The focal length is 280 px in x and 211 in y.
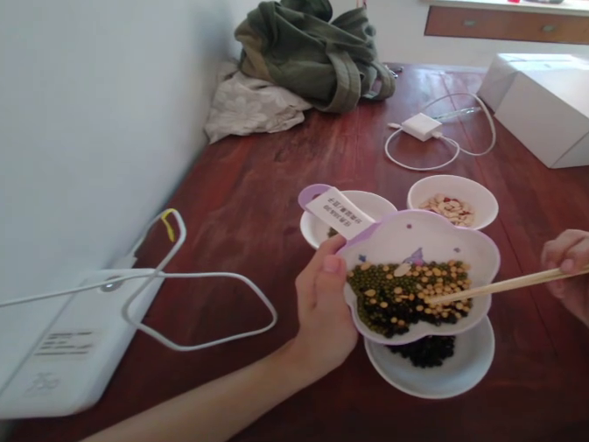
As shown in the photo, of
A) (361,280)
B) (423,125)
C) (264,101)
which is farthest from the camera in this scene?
(264,101)

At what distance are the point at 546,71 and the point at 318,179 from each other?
0.514m

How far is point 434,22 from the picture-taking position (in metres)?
1.187

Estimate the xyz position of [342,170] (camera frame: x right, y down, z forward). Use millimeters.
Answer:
(77, -110, 457)

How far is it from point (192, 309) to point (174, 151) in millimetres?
301

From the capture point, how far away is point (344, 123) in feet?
1.763

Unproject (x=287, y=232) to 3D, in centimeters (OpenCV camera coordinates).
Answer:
(-0.6, 2.0, 40.5)

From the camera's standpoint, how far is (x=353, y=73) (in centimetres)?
48.9

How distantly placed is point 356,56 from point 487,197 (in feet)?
1.659

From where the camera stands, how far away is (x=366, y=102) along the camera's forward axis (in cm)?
57.8

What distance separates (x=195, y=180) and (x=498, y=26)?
1942 millimetres

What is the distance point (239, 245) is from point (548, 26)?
216.2 centimetres

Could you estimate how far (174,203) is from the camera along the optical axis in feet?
1.554

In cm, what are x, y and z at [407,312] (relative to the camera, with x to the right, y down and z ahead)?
(10.1, 11.1, 24.9)

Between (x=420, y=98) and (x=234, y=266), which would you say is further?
(x=420, y=98)

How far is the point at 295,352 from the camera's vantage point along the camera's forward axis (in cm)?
25.5

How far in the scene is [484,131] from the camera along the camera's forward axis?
0.469 meters

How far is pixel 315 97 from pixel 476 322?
56.9 centimetres

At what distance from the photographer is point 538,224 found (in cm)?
33.3

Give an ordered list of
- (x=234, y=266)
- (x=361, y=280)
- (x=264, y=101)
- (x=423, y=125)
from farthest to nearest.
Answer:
(x=264, y=101) → (x=423, y=125) → (x=234, y=266) → (x=361, y=280)

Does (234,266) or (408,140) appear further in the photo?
(408,140)

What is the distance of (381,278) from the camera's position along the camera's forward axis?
256 mm

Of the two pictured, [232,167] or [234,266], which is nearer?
[234,266]
